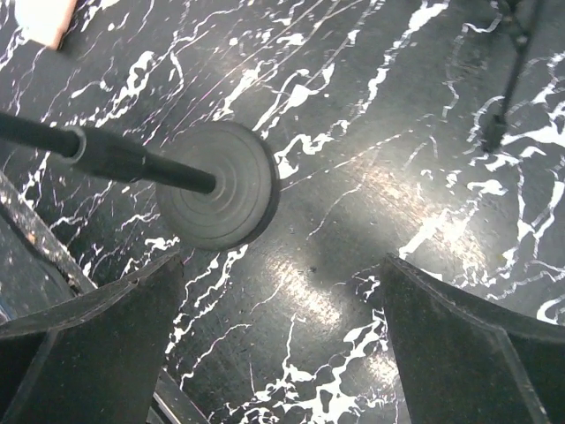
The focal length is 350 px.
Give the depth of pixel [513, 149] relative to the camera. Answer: 237 mm
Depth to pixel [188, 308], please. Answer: 299 mm
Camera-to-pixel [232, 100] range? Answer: 298 mm
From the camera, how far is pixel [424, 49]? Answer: 256 mm
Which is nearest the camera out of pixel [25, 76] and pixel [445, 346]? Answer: pixel [445, 346]
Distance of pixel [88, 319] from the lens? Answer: 79 mm
